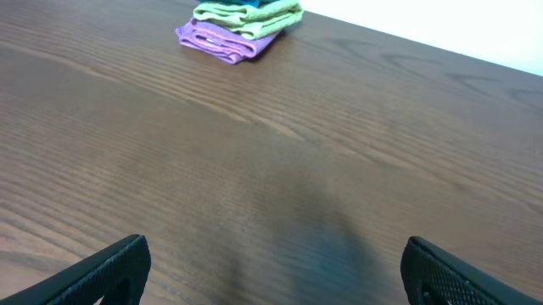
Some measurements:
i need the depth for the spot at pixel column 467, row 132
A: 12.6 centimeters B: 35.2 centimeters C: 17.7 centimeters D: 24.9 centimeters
B
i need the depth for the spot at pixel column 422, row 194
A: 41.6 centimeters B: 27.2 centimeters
B
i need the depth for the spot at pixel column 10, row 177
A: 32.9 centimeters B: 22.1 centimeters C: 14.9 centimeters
B
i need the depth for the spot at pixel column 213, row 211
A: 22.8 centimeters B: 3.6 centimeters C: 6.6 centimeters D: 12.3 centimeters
A
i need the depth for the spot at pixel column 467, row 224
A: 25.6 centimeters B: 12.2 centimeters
A
